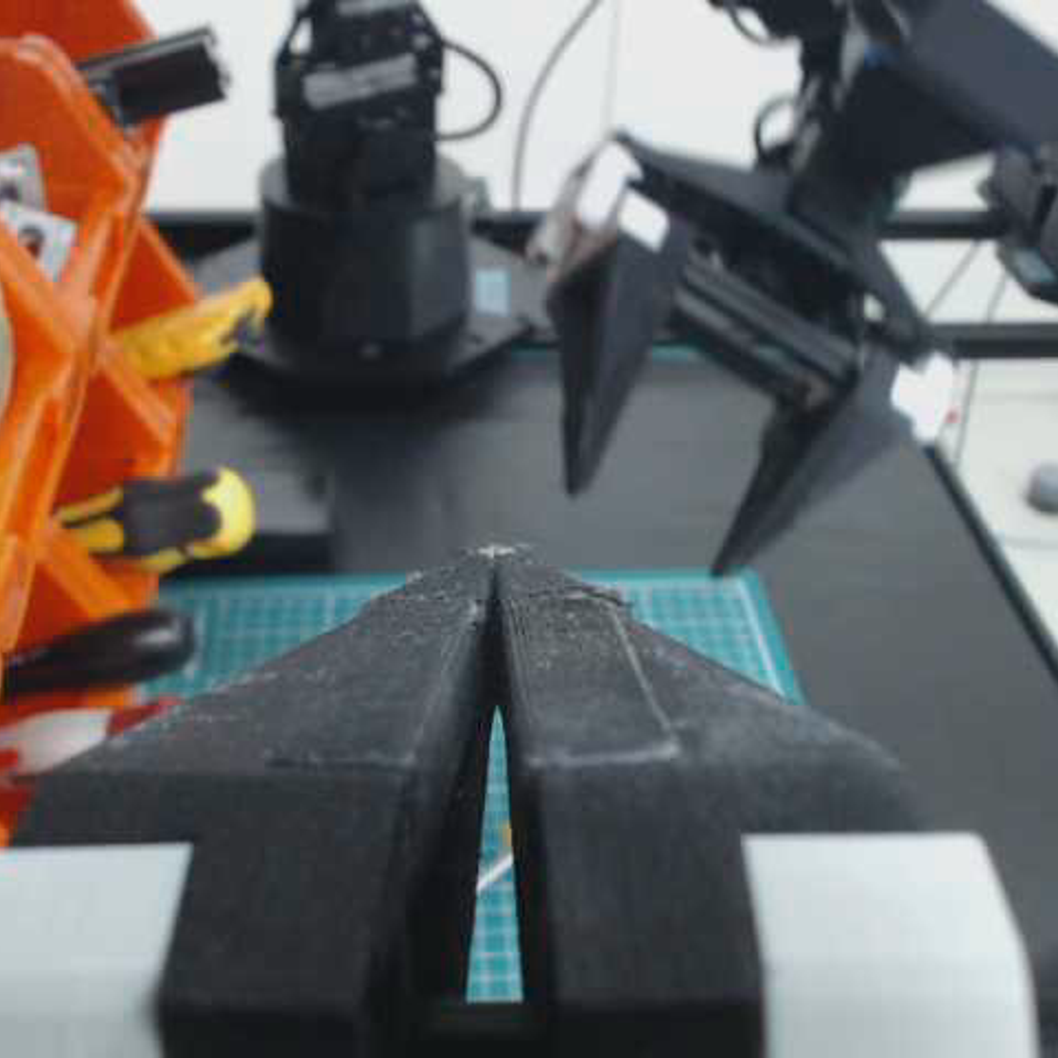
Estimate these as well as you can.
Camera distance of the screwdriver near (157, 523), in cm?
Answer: 39.7 cm.
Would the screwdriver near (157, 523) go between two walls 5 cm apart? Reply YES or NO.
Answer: YES
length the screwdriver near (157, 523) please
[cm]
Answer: About 5.1 cm.
